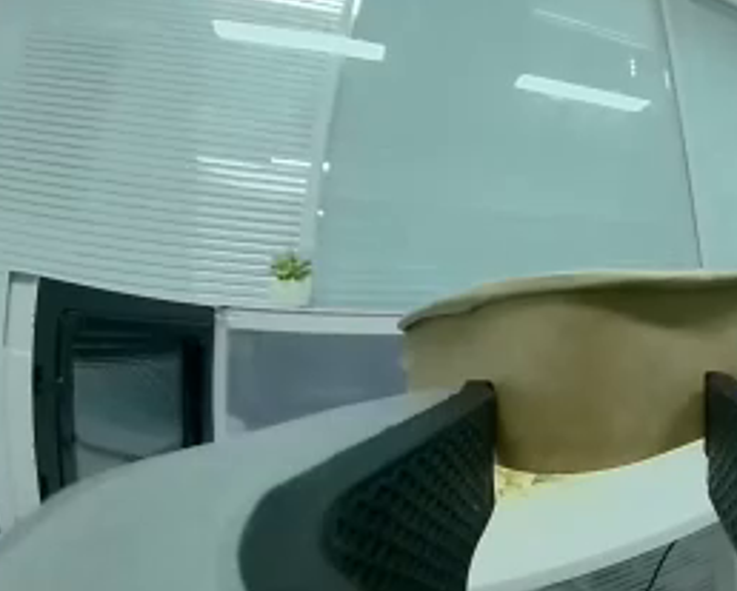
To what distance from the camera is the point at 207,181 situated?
987 mm

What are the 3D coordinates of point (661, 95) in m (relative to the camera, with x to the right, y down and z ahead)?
(0.875, -0.610, 1.022)

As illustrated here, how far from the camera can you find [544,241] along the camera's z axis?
992 mm

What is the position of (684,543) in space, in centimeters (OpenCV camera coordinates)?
(62.6, 62.8, 79.4)

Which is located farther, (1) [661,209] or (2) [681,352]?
(1) [661,209]

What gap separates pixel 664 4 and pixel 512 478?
1.589 meters

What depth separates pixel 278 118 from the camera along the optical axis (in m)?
0.994

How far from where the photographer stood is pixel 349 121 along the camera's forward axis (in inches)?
39.28

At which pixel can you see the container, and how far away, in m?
[589,369], 0.087 m

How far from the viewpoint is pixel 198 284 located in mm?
979

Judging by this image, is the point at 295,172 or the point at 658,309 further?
the point at 295,172

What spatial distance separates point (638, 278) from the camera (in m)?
0.081

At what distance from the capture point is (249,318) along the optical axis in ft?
2.204

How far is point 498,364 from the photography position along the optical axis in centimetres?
10.1

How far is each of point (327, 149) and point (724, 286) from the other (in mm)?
987

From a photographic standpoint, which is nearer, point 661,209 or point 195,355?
point 195,355

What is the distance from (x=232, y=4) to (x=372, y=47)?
1.243 ft

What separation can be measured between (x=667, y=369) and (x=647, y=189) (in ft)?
3.907
